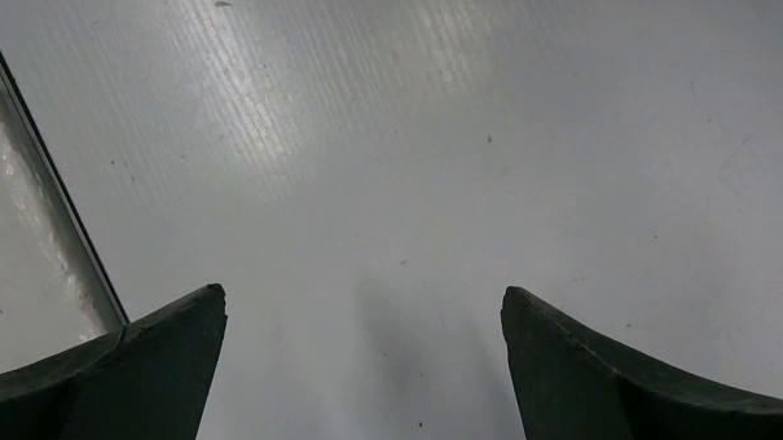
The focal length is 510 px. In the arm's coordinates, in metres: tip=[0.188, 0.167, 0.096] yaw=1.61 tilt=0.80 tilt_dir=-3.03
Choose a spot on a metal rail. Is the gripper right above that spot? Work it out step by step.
Metal rail: pixel (45, 205)
Where the gripper would land: (385, 259)
Error right in the image ~ -0.167 m
Error up in the image ~ 0.027 m
Image right, in the arm's axes = (cos(yaw), sin(yaw)) = (cos(1.61), sin(1.61)) = (-0.039, 0.999)
Image up, in the arm's axes = (-sin(yaw), cos(yaw)) = (-0.999, -0.039)
Move = error right * image right + error up * image up = -0.167 * (-0.039, 0.999) + 0.027 * (-0.999, -0.039) = (-0.020, -0.168) m
Target = tip + move = (0.188, 0.167) + (-0.020, -0.168) = (0.168, -0.001) m
Length of the move = sqrt((-0.020)**2 + (-0.168)**2) = 0.169 m
Lined up (within 0.02 m)? 0.169 >= 0.02, so no
